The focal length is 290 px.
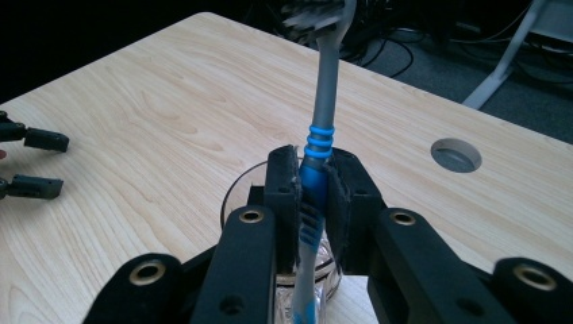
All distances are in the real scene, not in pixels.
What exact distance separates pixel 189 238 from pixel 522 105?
1569 millimetres

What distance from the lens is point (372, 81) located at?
408mm

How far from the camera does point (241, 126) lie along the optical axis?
0.367 meters

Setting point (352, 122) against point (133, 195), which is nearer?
point (133, 195)

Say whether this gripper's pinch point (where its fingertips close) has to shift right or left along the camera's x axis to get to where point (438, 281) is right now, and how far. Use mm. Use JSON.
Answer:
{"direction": "right", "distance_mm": 19}

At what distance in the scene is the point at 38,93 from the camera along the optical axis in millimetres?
453

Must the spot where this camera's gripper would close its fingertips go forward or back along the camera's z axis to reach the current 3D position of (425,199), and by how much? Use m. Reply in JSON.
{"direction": "forward", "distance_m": 0.167}

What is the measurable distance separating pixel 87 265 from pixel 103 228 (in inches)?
1.44

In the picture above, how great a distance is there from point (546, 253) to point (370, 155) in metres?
0.166

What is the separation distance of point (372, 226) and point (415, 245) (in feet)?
0.051

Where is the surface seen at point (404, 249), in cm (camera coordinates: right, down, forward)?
(2.5, 1.8, 6.1)

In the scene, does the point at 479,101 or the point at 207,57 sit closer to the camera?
the point at 207,57

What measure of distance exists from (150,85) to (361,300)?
0.408 m

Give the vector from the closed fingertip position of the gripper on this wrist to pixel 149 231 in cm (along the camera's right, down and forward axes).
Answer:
(-13.9, 6.0, 16.7)

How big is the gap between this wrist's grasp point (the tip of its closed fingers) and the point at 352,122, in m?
0.260

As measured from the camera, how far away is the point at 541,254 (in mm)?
237

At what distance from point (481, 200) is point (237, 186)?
23.3 cm

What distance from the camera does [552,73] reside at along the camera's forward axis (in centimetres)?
143.5

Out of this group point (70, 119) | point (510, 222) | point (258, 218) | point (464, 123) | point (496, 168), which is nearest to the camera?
point (258, 218)

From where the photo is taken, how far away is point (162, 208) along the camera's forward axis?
0.969 ft

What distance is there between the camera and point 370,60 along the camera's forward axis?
1.623 meters

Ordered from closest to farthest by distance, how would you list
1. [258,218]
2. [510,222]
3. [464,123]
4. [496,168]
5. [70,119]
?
[258,218]
[510,222]
[496,168]
[464,123]
[70,119]

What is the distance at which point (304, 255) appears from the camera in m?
0.100

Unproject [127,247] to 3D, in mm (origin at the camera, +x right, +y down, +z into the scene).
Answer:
(-146, 79, 269)

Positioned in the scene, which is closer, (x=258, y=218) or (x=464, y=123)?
(x=258, y=218)

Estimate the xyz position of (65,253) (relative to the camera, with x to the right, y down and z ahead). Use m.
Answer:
(-0.205, 0.085, 0.271)

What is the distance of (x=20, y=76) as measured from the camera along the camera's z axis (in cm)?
62.6
